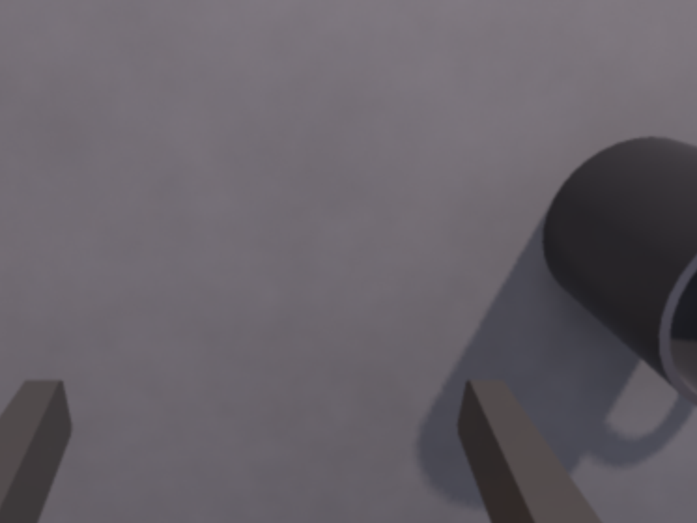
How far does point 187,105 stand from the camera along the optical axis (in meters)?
0.230

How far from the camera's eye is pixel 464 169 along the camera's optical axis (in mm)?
253

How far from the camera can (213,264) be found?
25.3 cm

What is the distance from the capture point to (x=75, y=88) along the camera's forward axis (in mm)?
222

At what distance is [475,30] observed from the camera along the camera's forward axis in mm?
235

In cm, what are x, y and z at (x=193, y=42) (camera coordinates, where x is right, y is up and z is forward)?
(-5.7, 8.0, 22.2)

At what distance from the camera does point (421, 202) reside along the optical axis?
25.6cm

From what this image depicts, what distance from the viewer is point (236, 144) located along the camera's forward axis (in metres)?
0.237

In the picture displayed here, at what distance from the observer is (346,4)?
225 millimetres

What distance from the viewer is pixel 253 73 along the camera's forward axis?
0.751 feet

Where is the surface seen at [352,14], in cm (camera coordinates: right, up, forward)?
(0.0, 8.8, 22.7)
